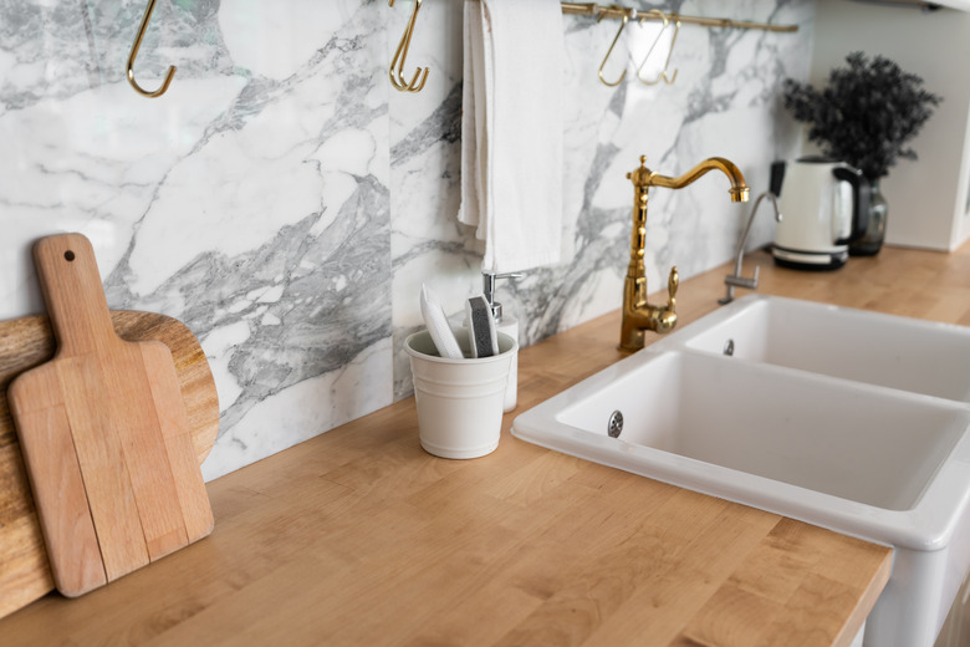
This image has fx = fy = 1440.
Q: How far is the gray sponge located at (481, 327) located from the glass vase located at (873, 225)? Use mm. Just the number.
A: 1347
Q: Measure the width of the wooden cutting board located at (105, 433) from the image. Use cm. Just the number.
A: 21.1
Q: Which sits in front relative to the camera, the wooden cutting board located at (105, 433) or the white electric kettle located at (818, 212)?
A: wooden cutting board
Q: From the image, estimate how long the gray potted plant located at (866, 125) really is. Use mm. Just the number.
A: 388
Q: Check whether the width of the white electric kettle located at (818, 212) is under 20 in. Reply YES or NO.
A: YES.
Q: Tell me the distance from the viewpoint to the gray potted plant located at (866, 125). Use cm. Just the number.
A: 283.1
